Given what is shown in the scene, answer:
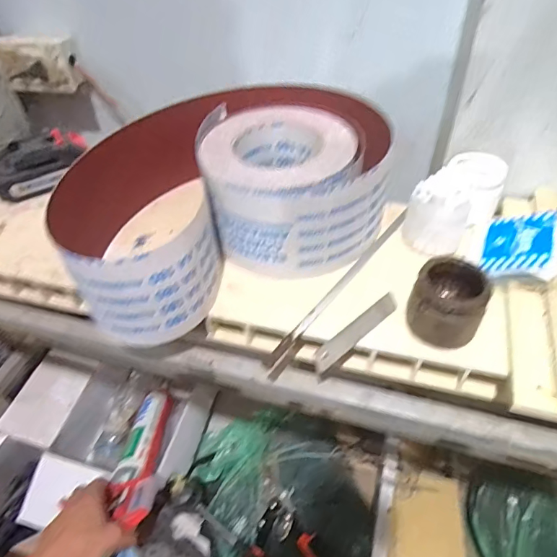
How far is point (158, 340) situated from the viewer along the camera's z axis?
1.238 ft

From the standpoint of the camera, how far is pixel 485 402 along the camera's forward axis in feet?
1.200

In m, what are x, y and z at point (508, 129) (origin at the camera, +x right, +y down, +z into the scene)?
(0.229, -0.149, 0.439)

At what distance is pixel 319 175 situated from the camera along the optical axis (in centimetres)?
35.8

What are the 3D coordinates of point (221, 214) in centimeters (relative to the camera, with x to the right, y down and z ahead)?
(-5.1, -5.7, 39.5)

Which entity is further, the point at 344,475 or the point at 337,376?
the point at 344,475

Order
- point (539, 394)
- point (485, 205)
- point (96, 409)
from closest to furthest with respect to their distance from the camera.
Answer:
point (539, 394), point (485, 205), point (96, 409)

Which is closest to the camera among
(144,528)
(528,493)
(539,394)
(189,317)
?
(539,394)

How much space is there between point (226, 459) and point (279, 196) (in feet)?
1.879

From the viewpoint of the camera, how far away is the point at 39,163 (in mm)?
512

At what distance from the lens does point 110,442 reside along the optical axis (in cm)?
75.3

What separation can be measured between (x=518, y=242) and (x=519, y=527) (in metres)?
0.433

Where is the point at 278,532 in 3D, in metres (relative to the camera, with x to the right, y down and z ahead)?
(-0.001, 0.382, 0.661)

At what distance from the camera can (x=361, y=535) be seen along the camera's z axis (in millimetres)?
635

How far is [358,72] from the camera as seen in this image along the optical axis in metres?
0.545

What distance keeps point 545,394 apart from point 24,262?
487 millimetres

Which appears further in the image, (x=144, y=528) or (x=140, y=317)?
(x=144, y=528)

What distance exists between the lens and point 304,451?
0.745 m

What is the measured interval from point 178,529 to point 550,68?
0.791m

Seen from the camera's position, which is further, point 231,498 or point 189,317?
point 231,498

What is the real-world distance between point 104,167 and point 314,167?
19.5cm

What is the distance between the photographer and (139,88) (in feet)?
2.364

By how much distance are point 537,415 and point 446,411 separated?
0.072m
